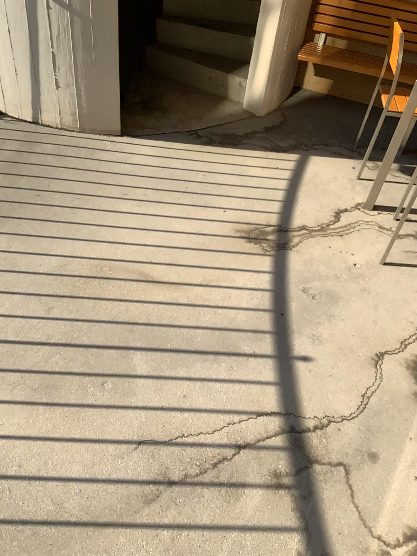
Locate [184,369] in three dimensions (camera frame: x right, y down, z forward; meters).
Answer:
(-0.09, 0.35, 1.76)

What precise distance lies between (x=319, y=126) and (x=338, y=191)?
2.97 feet

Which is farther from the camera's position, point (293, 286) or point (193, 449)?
point (293, 286)

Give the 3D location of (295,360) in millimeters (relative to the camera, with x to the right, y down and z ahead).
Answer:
(342, 334, 1849)

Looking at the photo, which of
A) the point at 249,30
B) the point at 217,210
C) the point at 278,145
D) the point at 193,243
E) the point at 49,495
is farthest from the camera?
the point at 249,30

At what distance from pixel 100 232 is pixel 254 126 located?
166cm

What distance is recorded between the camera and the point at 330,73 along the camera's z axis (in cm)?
365

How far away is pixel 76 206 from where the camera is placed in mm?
2412

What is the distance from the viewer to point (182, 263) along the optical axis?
2.20m

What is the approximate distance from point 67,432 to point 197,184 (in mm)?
1632

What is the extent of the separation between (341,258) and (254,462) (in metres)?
1.21

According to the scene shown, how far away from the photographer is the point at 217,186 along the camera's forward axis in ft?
8.91

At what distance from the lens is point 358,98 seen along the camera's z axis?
3.86m

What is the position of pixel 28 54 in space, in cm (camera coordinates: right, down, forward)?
(-105, -129, 271)

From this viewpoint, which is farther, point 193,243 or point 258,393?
point 193,243

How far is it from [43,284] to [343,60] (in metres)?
2.80

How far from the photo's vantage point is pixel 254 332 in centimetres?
193

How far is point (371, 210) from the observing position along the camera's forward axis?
8.87 feet

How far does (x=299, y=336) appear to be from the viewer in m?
1.94

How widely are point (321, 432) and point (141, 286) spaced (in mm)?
953

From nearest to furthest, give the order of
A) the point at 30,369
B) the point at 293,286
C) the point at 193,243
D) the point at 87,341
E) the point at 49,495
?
the point at 49,495 < the point at 30,369 < the point at 87,341 < the point at 293,286 < the point at 193,243

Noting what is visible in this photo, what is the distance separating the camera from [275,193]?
273cm

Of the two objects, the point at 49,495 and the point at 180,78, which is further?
the point at 180,78
